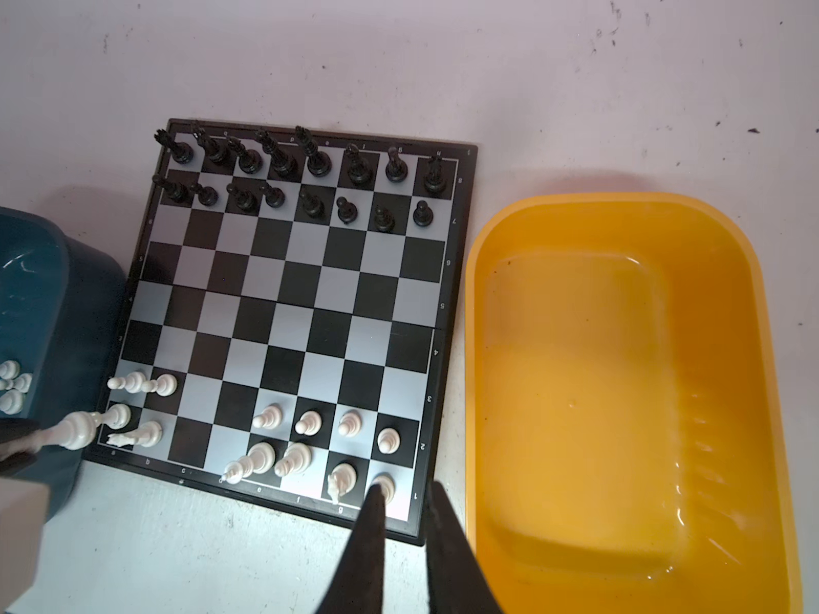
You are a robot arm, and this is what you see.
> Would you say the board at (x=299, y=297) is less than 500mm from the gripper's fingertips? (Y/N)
Y.
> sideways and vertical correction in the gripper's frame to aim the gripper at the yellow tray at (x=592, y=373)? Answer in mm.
It's 145mm to the right and 69mm down.
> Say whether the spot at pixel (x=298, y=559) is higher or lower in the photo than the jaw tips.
In the photo, the spot at pixel (x=298, y=559) appears lower than the jaw tips.
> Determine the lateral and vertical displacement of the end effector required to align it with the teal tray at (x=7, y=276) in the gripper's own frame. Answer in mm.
Move the gripper 369mm to the left and 37mm down.
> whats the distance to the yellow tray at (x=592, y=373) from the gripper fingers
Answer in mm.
I estimate 215mm.
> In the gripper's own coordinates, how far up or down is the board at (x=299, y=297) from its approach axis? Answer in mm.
For the arm to point straight at the board at (x=299, y=297), its up/down shift in the gripper frame is 31mm down.
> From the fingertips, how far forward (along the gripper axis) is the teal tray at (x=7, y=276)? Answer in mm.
246mm in the pointing direction.
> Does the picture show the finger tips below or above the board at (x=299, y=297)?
In the picture, the finger tips are below the board at (x=299, y=297).
